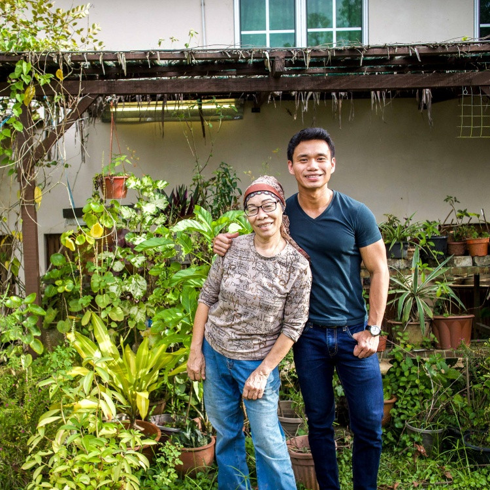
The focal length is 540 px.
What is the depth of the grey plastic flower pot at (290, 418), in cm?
394.7
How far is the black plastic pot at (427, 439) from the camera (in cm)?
402.0
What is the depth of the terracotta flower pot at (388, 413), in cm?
419.5
